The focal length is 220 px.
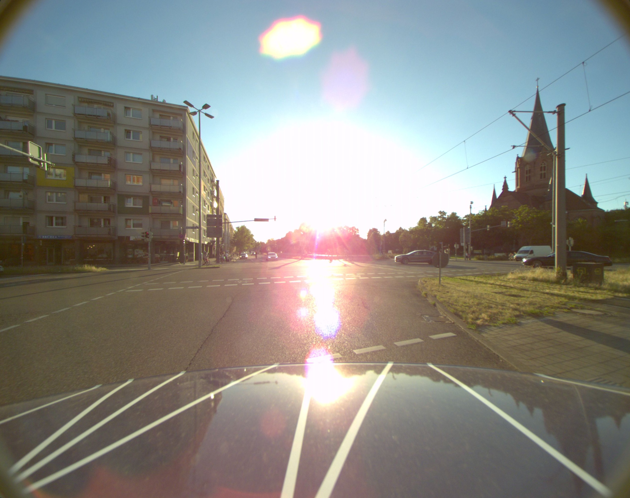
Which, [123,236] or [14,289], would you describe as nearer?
[14,289]

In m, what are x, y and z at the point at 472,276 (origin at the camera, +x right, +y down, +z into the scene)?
(8.89, 1.42, 12.59)

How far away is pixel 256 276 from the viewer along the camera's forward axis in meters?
13.3

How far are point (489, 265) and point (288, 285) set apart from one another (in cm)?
2446

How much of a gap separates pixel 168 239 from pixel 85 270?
12.6 meters

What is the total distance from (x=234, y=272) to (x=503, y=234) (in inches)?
3013

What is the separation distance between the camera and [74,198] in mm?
26152

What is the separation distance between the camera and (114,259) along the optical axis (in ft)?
97.3

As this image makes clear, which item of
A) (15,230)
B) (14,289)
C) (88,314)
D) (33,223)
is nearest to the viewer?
(88,314)

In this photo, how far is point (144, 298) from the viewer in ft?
25.4

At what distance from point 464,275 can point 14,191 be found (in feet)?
149

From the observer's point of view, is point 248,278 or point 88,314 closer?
point 88,314

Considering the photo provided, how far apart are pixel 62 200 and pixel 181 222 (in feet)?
40.9

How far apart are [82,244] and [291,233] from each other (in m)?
34.6

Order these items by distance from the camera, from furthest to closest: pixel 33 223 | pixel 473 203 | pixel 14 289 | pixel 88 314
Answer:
pixel 473 203 → pixel 33 223 → pixel 14 289 → pixel 88 314

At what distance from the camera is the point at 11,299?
8.05 metres

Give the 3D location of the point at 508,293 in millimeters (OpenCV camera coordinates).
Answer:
(6500, 1408, 7494)

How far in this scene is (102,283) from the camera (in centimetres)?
1173

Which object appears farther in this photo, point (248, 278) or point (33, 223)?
point (33, 223)

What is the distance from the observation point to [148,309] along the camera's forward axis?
20.9ft

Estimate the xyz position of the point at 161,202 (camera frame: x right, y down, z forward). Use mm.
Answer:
(-20632, -6549, 29482)

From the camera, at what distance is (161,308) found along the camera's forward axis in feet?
21.2

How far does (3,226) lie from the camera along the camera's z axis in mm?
23777
